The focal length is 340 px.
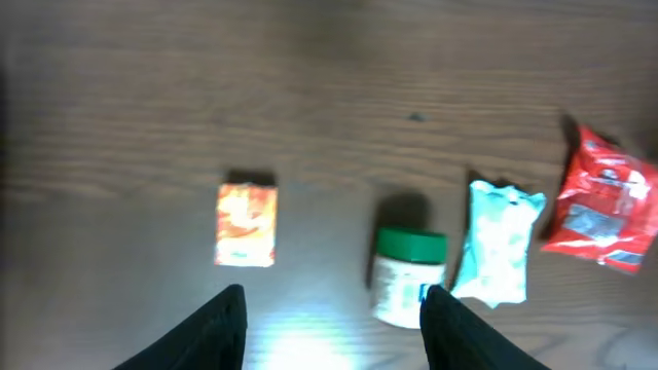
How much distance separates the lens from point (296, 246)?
0.34 m

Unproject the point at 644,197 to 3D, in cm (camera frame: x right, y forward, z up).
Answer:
(33.1, 35.0, -1.3)

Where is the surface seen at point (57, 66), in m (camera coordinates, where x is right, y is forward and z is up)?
(-0.258, 0.310, 0.112)

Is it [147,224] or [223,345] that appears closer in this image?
[223,345]

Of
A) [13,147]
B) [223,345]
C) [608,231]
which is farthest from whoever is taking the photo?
[608,231]

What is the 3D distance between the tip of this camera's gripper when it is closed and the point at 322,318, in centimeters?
27.2

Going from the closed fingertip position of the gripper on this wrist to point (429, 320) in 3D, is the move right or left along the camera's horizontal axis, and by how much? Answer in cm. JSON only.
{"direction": "right", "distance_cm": 2.6}

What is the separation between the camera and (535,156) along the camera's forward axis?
37.7 cm

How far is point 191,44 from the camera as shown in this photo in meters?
0.33

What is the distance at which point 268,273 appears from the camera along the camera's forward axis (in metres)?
0.34

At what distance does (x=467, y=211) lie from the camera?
1.204 feet

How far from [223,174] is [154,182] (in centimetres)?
6.6

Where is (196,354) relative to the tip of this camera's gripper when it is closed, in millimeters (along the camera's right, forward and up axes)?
(-26, -28, -1)

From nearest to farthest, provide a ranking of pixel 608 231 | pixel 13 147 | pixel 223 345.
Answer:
pixel 223 345 → pixel 13 147 → pixel 608 231

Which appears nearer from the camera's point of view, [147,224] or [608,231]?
[147,224]

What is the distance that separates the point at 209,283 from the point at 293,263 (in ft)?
0.28

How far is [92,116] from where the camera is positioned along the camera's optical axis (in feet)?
1.03

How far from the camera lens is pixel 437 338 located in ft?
0.27

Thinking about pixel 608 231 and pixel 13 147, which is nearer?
pixel 13 147

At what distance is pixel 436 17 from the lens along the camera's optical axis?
14.18 inches

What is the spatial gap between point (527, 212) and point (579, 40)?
0.22 m

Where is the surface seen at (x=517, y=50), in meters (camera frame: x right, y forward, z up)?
(0.210, 0.374, 0.152)

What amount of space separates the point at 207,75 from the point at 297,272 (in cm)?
21.7

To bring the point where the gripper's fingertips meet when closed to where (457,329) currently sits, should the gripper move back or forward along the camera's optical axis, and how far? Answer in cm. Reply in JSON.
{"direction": "back", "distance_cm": 2.6}

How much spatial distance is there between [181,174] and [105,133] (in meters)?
0.08

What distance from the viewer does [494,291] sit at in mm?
347

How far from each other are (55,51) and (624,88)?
614mm
